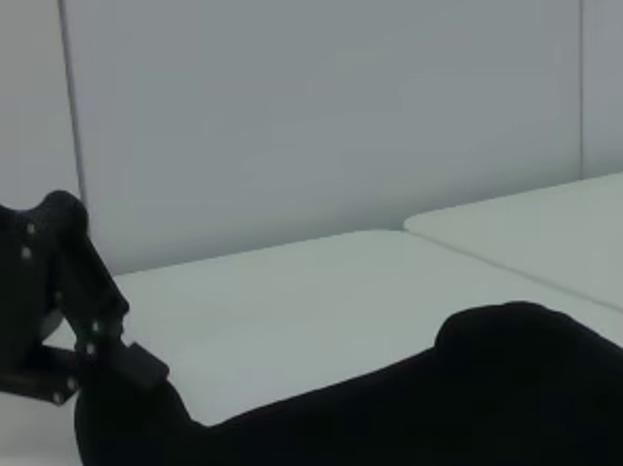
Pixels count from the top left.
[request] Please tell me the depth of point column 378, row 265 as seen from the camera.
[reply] Roughly 80.7cm
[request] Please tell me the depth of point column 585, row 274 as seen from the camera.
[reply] Roughly 75.7cm
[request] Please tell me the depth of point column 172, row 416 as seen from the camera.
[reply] Roughly 55.5cm
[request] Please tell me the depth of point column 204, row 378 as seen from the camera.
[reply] Roughly 63.9cm
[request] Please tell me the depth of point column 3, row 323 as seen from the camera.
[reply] Roughly 52.5cm
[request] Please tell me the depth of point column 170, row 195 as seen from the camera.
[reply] Roughly 84.8cm
